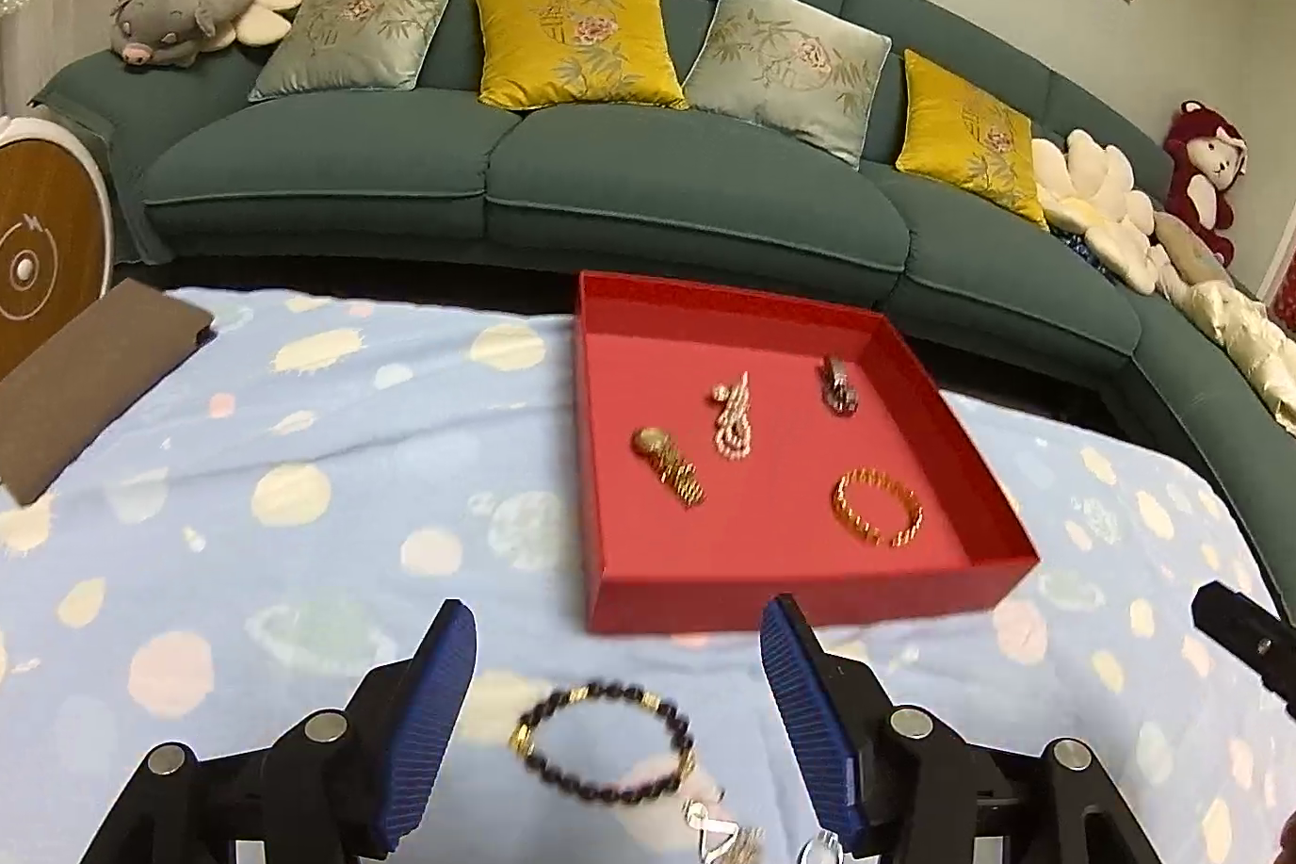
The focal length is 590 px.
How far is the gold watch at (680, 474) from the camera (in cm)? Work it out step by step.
Physical size ≈ 5.6 cm
Opposite edges: (638, 429), (704, 500)
Apparent size = √((704 − 638)² + (500 − 429)²) = 97 px
Distance = focal length × physical size / apparent size = 590 × 5.6 / 97 = 34.1 cm
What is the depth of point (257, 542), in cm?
25.0
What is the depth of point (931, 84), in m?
1.047
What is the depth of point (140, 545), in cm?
22.9
